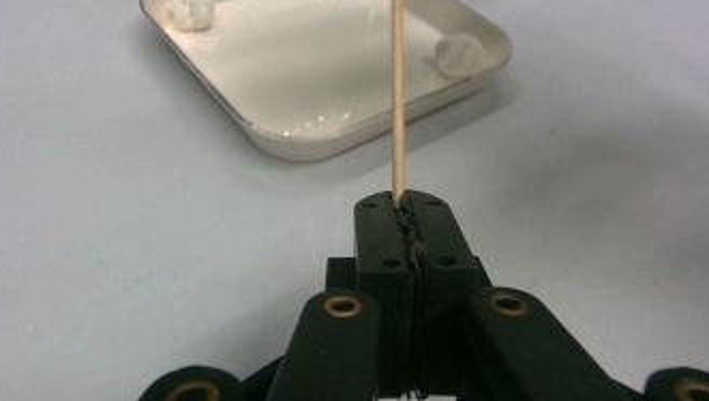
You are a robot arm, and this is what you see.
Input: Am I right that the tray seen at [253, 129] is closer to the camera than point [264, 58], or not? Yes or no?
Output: Yes.
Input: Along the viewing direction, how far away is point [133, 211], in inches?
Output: 6.8 inches.
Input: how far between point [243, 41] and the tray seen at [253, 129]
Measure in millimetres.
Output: 88 millimetres.
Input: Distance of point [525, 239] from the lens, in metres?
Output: 0.180 metres.
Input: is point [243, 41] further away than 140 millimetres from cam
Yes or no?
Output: Yes.
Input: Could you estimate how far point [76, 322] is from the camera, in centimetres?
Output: 14.2 centimetres.
